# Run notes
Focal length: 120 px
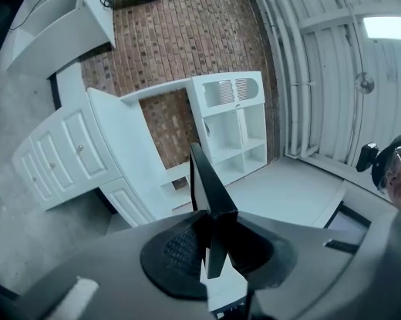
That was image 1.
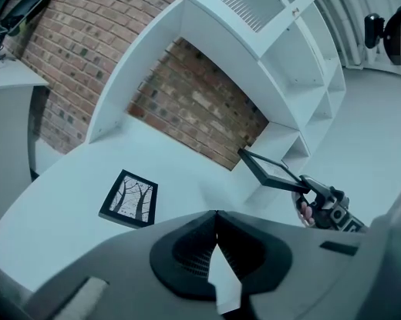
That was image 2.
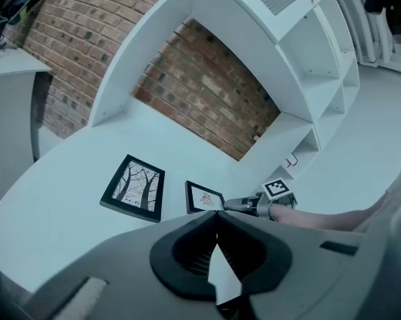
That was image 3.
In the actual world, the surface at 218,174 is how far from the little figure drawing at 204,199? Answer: 0.24m.
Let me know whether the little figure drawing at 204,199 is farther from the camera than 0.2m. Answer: Yes.
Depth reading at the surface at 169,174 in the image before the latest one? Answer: 0.47m.
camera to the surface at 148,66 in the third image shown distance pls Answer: 0.44m.
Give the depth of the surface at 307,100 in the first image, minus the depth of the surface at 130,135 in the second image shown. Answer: 0.43m.
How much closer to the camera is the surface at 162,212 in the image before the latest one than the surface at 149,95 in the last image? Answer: 0.22m.
